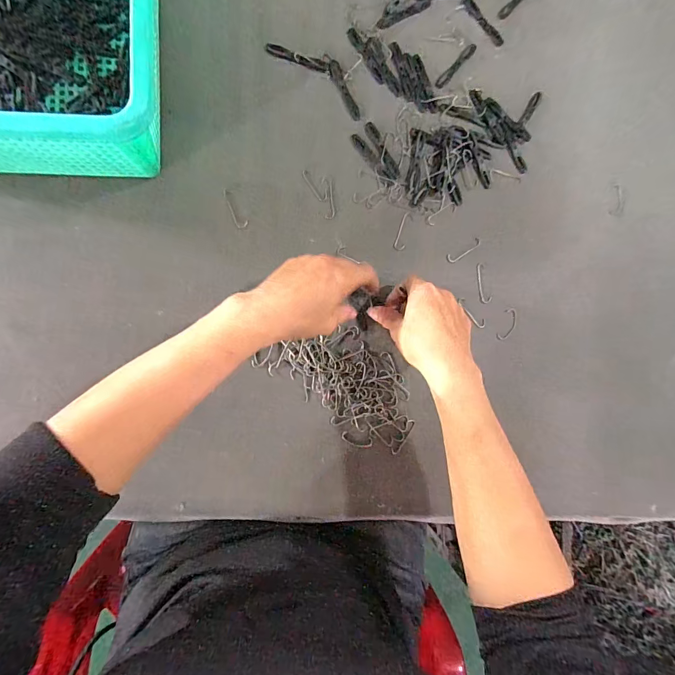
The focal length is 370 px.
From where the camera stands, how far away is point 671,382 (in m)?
0.442

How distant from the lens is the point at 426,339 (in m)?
0.310

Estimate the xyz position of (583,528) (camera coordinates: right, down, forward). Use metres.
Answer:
(0.362, 0.281, 0.544)

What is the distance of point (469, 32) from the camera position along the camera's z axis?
437mm

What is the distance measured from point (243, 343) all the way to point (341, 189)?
22.1 cm

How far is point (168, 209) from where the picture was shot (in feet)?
1.227

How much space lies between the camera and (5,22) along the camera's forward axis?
0.363 metres

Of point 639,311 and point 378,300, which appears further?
point 639,311

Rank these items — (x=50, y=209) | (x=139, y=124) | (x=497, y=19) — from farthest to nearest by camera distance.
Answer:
1. (x=497, y=19)
2. (x=50, y=209)
3. (x=139, y=124)

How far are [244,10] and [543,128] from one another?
1.197 feet

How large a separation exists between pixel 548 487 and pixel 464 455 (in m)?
0.201

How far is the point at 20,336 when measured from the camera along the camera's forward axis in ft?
1.119

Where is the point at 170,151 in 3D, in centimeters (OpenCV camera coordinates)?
(-16.9, -18.8, 37.4)

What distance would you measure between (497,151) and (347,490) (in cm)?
41.5

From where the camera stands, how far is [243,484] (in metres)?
0.369

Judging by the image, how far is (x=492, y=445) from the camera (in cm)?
28.9

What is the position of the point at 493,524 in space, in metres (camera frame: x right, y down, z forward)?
(0.117, 0.140, 0.278)

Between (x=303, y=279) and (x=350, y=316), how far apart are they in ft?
0.267

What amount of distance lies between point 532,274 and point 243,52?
0.402m

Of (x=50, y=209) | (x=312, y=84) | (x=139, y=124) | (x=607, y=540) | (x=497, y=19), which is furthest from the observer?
(x=607, y=540)

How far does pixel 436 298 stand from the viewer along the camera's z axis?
32.8 centimetres

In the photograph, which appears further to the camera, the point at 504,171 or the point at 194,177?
the point at 504,171

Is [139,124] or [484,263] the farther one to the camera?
[484,263]
